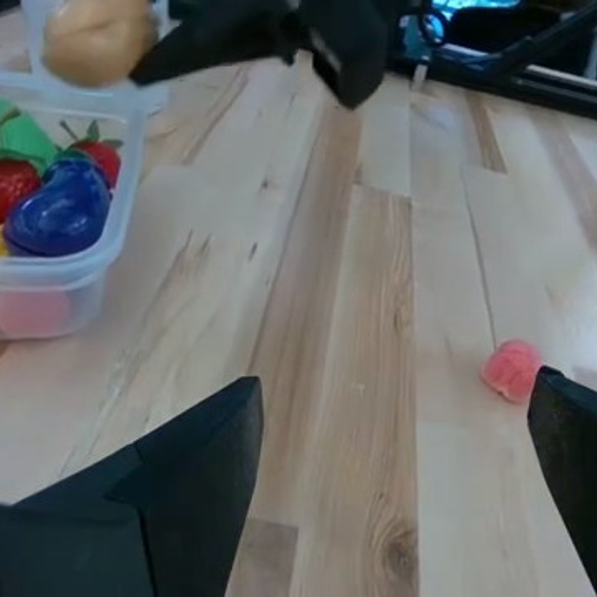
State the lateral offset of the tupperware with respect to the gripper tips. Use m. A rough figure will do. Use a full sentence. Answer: With respect to the gripper tips, the lateral displacement of the tupperware is 0.13 metres to the left.
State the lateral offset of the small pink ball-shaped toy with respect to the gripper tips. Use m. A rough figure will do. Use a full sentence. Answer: With respect to the gripper tips, the lateral displacement of the small pink ball-shaped toy is 0.07 metres to the right.
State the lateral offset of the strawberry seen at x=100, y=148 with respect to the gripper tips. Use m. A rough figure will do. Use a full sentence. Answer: With respect to the gripper tips, the lateral displacement of the strawberry seen at x=100, y=148 is 0.13 metres to the left.
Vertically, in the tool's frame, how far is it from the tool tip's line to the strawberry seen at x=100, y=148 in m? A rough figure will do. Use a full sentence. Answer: The up/down offset of the strawberry seen at x=100, y=148 from the tool axis, in the gripper frame, is 0.04 metres up.
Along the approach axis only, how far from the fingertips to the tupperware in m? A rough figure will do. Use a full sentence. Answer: The remaining forward travel before the fingers are even with the tupperware is 0.09 metres.
